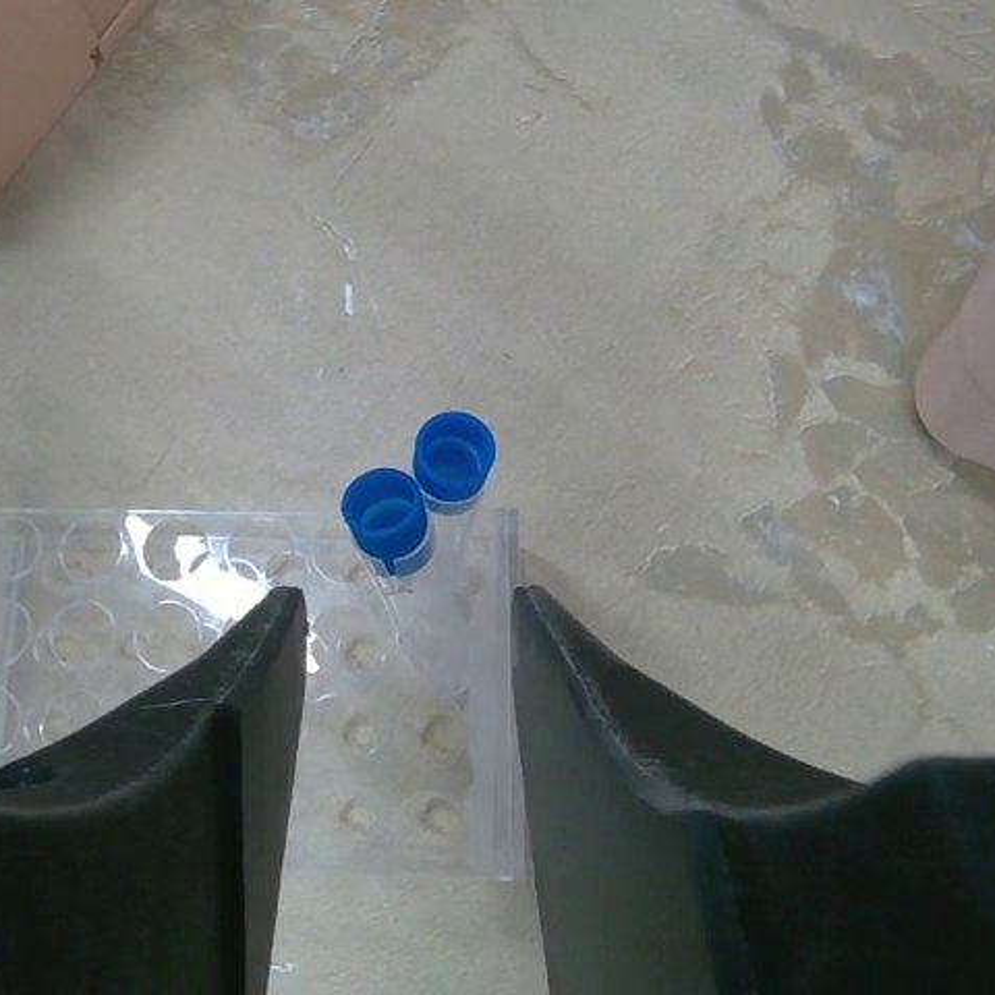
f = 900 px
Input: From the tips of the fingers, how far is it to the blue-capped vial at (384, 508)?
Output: 1.8 cm
